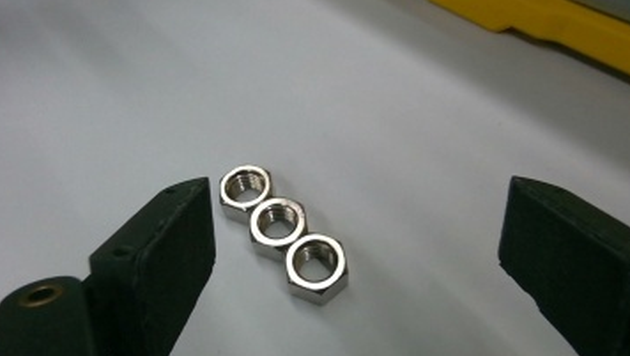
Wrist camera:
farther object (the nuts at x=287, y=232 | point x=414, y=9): Point x=414, y=9.
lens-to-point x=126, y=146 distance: 18.0 centimeters.
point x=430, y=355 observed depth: 11.9 centimeters.
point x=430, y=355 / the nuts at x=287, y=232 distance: 6.5 centimeters.
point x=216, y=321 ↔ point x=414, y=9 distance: 20.6 centimeters.
